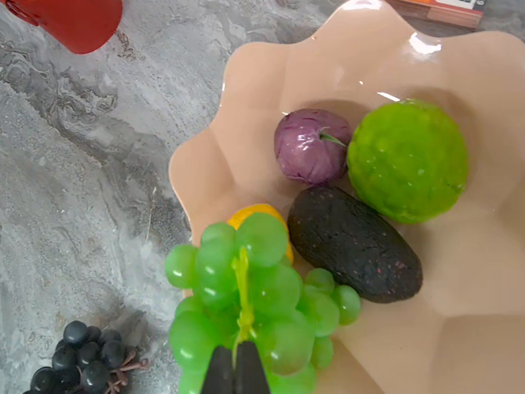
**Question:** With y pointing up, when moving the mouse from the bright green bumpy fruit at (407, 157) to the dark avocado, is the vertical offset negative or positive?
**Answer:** negative

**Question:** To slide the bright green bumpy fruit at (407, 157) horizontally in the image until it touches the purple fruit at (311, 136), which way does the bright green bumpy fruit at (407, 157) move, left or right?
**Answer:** left

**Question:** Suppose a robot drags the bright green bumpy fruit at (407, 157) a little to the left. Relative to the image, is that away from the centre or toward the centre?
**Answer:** toward the centre

